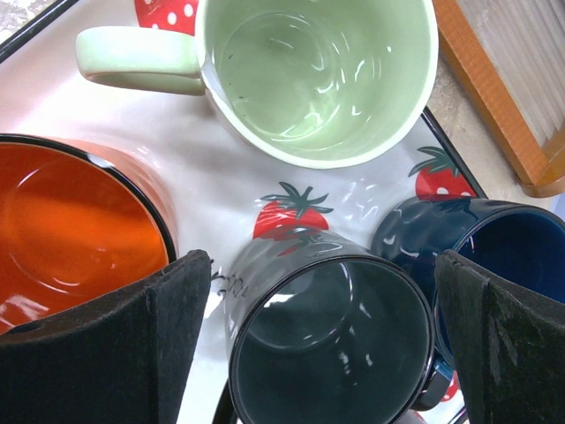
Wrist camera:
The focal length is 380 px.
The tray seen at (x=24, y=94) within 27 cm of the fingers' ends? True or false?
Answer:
true
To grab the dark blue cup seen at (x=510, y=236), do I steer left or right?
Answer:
right
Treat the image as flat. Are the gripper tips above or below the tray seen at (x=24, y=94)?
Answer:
below
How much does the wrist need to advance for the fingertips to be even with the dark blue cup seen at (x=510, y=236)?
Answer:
4.8 cm
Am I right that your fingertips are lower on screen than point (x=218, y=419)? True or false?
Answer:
false
